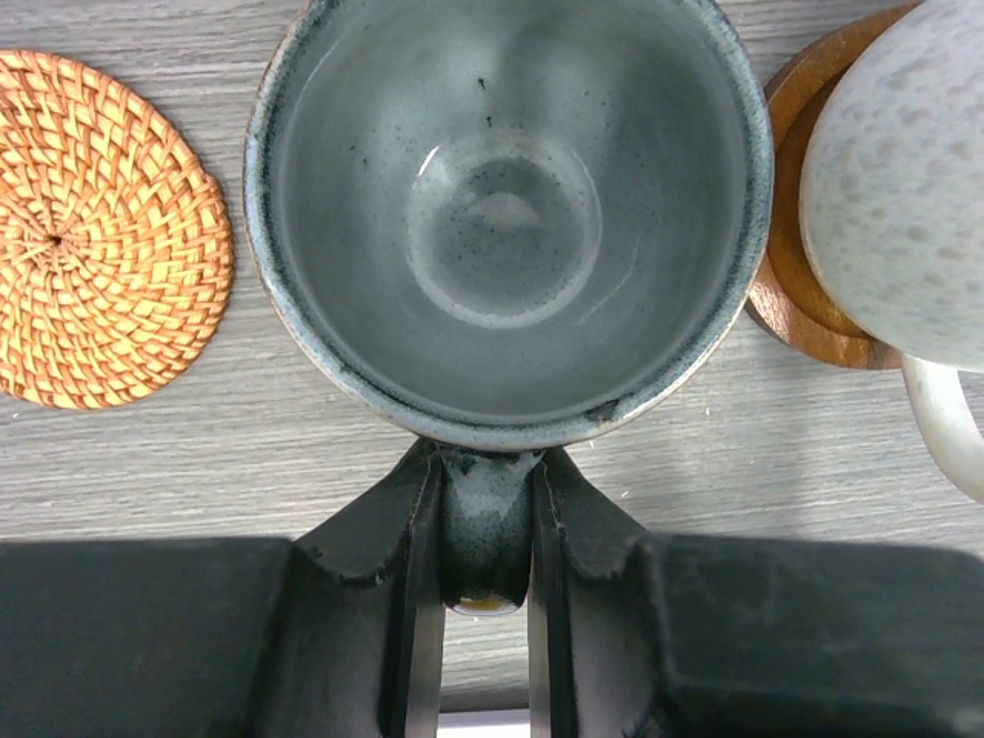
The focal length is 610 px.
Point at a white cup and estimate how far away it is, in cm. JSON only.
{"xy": [894, 169], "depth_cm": 12.7}
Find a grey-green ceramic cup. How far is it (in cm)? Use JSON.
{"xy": [511, 196], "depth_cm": 11.8}
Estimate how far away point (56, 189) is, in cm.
17.8
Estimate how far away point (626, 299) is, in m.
0.110
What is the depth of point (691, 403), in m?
0.213
